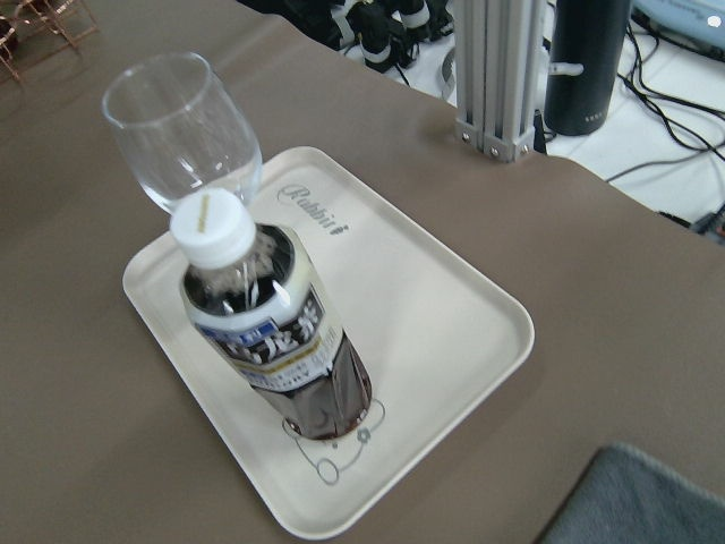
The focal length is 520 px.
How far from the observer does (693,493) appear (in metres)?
0.304

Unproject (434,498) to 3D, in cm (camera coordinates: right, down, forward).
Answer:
(4.5, 14.5, 33.4)

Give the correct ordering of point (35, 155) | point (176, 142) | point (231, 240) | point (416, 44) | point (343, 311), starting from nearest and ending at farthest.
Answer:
point (231, 240), point (176, 142), point (343, 311), point (35, 155), point (416, 44)

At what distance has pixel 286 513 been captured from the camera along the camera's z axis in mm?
341

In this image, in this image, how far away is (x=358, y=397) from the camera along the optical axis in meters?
0.345

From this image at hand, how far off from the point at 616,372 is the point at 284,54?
0.512 metres

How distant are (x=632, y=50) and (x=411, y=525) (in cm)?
66.2

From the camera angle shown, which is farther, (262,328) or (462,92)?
(462,92)

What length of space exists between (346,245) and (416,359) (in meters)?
0.126

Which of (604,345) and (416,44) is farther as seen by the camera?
(416,44)

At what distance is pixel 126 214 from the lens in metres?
0.533

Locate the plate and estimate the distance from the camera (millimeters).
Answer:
[453,329], 396 millimeters

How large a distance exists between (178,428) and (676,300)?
1.240ft

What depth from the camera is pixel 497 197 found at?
459 mm

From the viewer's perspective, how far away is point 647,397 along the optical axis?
345 millimetres

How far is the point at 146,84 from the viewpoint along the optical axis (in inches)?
12.16

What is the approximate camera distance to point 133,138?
28.1 cm

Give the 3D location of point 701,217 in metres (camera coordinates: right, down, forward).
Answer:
(0.338, -0.053, 0.522)
